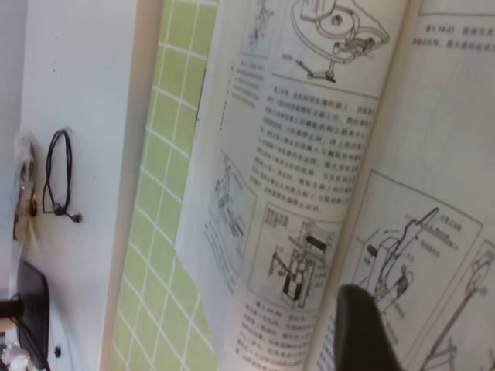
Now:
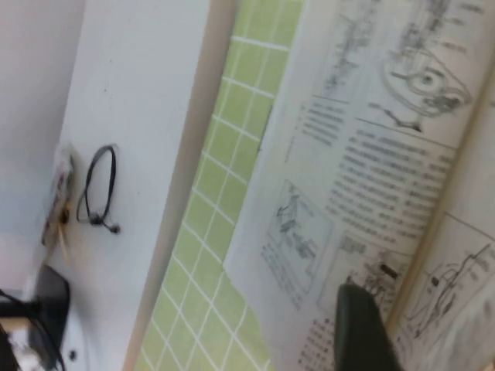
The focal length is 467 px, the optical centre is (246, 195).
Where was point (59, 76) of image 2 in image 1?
[12, 62]
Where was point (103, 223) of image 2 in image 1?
[65, 213]
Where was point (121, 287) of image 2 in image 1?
[88, 277]
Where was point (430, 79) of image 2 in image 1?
[339, 18]
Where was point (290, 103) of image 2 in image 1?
[221, 65]
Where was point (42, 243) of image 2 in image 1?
[15, 238]
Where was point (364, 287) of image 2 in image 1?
[291, 263]
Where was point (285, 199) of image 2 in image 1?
[221, 172]
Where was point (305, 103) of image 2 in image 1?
[234, 63]
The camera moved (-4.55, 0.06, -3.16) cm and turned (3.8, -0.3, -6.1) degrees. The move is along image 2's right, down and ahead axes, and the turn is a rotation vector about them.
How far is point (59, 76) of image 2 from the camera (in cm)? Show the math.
Same point in image 1: (12, 62)
Lens distortion: small
With the camera's turn undone = (12, 62) rotated by (-3.8, 0.3, 6.1) degrees = (33, 72)
Disparity in x = 33 − 59 = -26 px
Pixels from centre = 33 − 246 = -213 px
Depth = (focal length × move right − pixels from centre × move ahead) / disparity = (467 × (-4.55) − (-213) × (-3.16)) / (-26) = (-2124.85 − 673.08) / (-26) = -2797.93 / (-26) = 107.6 cm
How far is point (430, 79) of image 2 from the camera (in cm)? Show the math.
Same point in image 1: (339, 18)
Lens distortion: small
With the camera's turn undone = (339, 18) rotated by (-3.8, 0.3, 6.1) degrees = (356, 63)
Disparity in x = 356 − 430 = -74 px
Pixels from centre = 356 − 246 = 110 px
Depth = (focal length × move right − pixels from centre × move ahead) / disparity = (467 × (-4.55) − 110 × (-3.16)) / (-74) = (-2124.85 − (-347.6)) / (-74) = -1777.25 / (-74) = 24.0 cm
